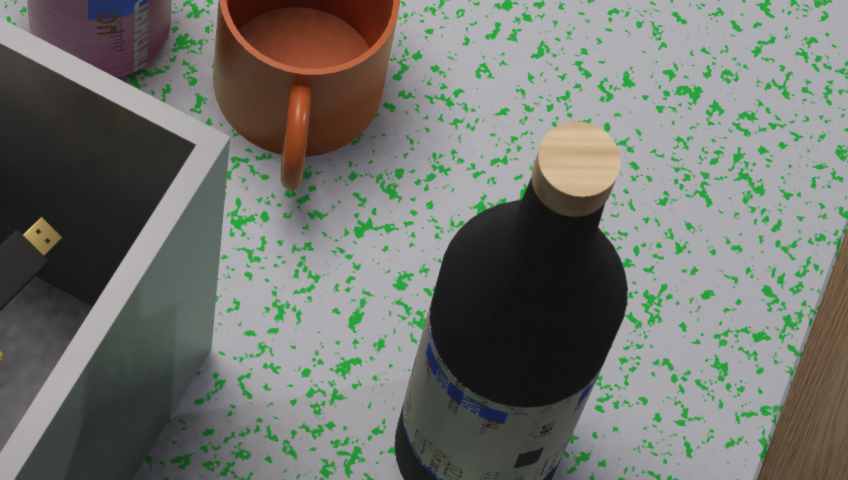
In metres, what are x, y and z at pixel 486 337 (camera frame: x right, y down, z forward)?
(0.024, 0.038, 1.039)

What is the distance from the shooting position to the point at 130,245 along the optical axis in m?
1.151

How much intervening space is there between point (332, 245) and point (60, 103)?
0.232 m

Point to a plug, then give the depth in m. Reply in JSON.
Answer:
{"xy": [24, 258], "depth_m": 1.079}

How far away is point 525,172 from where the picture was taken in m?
1.291

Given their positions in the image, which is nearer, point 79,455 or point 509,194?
point 79,455

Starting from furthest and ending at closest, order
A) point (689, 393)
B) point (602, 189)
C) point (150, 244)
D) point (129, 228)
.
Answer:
point (689, 393)
point (129, 228)
point (150, 244)
point (602, 189)

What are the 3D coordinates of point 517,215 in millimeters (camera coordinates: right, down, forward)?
(35, -9, 1002)

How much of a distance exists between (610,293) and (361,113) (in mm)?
260

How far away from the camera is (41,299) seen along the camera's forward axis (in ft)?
4.046

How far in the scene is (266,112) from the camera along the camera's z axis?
124.6cm

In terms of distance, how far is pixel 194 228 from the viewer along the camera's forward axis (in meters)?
1.058

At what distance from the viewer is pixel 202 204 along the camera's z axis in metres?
1.049

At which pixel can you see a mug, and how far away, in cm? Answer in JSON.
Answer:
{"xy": [295, 94], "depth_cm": 121.2}

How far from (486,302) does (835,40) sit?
38.0 centimetres

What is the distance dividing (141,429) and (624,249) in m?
0.260

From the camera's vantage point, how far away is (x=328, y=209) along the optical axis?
4.171ft

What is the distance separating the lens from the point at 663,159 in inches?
51.24

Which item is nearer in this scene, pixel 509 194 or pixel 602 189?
pixel 602 189
